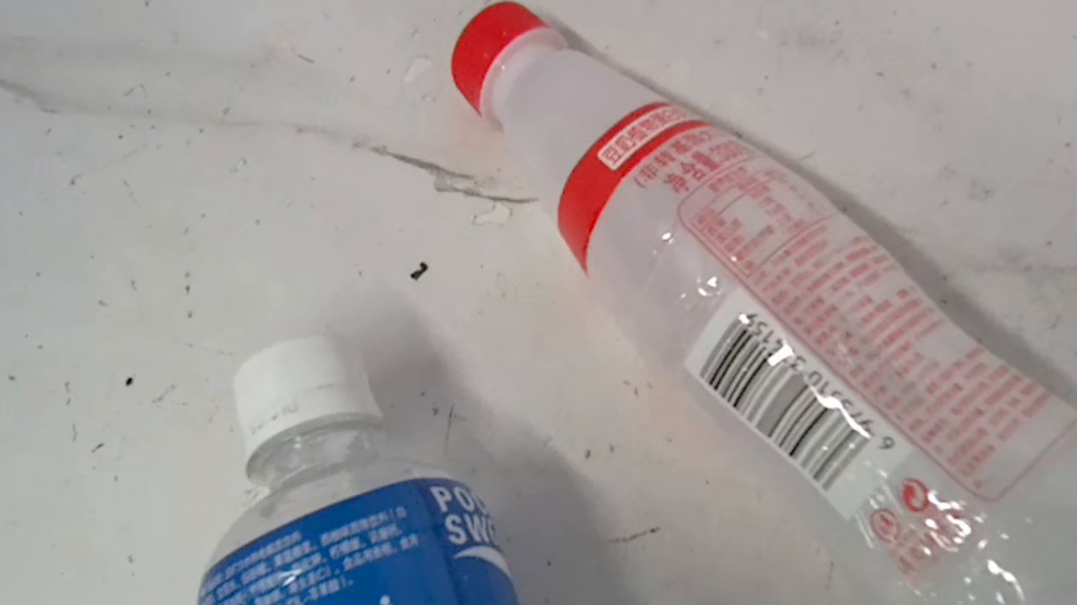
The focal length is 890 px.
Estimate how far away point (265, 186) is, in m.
0.269
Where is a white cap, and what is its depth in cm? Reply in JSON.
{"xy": [305, 393], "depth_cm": 19.2}
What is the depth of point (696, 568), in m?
0.220
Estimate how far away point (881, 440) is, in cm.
17.0
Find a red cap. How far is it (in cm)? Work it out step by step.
Pixel: (484, 49)
Endpoints: (457, 87), (521, 6)
Size in the image = sqrt((521 - 457)^2 + (87 - 6)^2) = 103 px
Real size ≈ 2.7 cm
Distance from the camera = focal length * real size / size in the image = 890 * 2.7 / 103 = 23.3 cm
